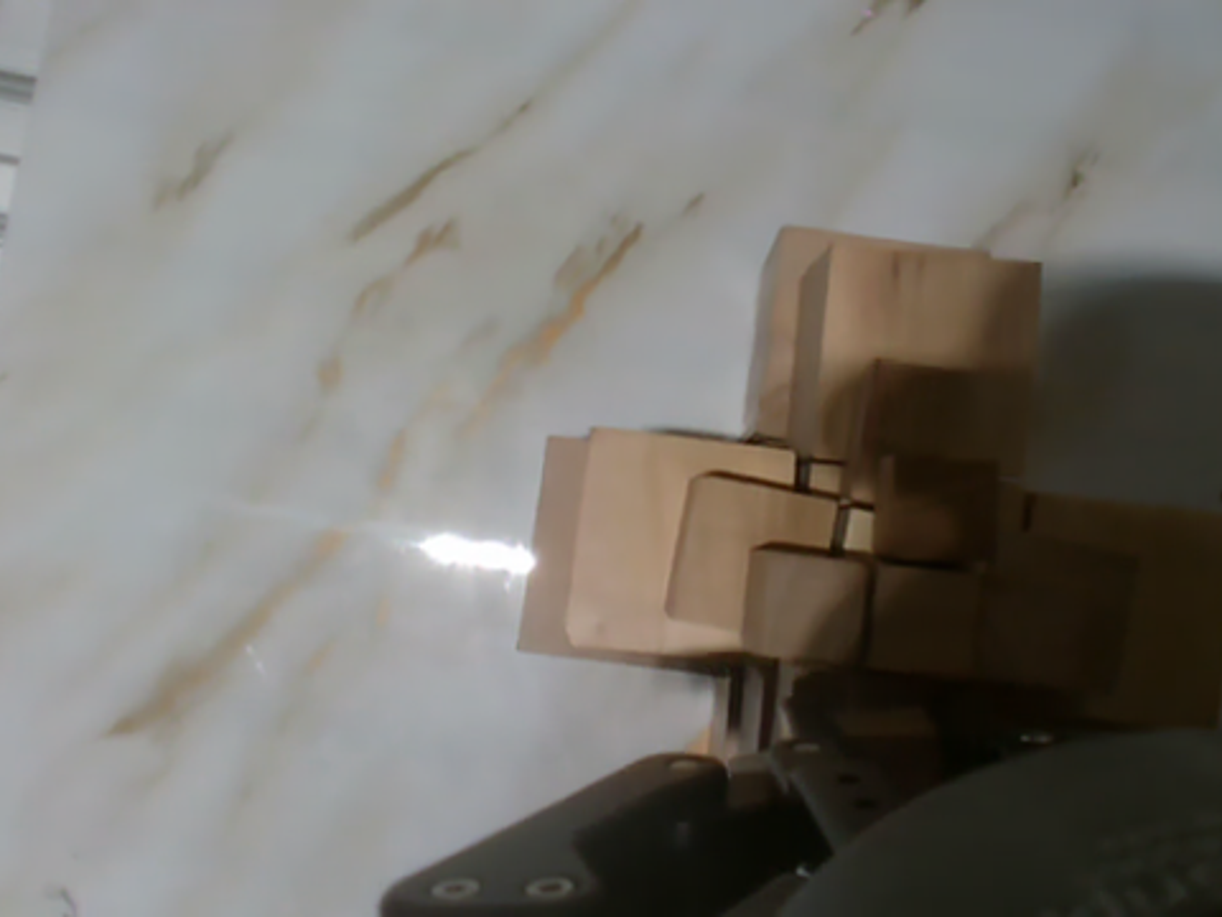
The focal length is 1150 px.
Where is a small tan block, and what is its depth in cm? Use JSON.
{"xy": [805, 584], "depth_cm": 21.2}
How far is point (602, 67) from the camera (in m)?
0.373
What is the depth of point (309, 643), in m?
0.363
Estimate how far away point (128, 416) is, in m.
0.364
